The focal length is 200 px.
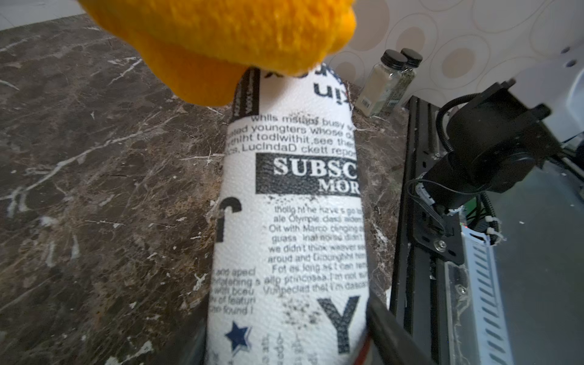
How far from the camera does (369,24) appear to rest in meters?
0.476

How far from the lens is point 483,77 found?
450 mm

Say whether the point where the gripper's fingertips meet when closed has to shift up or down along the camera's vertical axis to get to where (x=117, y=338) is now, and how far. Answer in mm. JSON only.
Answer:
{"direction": "down", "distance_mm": 66}

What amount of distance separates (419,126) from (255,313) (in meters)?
0.491

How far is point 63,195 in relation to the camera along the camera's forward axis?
214mm

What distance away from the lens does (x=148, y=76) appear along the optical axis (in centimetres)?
35.3

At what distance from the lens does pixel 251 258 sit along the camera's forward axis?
67 millimetres

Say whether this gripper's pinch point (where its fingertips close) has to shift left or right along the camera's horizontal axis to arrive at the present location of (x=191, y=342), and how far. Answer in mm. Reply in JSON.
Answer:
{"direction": "left", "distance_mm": 28}

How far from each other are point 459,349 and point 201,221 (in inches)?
11.63

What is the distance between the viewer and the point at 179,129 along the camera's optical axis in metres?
0.299

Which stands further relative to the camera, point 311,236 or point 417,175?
point 417,175

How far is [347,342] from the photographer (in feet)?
0.216

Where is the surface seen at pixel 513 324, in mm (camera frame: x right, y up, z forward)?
(258, -153, 234)

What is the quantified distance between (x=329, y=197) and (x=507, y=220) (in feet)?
1.400

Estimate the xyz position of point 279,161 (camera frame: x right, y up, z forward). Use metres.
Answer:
(-0.004, 0.007, 0.075)

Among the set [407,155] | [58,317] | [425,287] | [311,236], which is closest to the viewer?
[311,236]

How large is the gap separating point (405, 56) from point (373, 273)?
0.358 metres

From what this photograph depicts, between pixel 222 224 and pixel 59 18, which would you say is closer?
pixel 222 224

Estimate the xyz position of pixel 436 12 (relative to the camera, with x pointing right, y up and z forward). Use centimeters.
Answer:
(30.2, 32.6, 42.0)

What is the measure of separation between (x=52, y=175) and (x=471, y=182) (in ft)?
1.557

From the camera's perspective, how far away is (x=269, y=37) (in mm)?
50

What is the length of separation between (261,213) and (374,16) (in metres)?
0.570

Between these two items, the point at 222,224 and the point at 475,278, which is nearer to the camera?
the point at 222,224

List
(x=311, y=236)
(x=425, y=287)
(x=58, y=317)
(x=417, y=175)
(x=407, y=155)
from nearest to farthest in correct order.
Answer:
(x=311, y=236) → (x=58, y=317) → (x=425, y=287) → (x=417, y=175) → (x=407, y=155)

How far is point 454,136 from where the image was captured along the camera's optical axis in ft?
0.755

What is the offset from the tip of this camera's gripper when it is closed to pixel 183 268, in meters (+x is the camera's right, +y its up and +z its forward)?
(-0.104, -0.028, 0.104)

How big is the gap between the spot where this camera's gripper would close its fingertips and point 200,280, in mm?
138
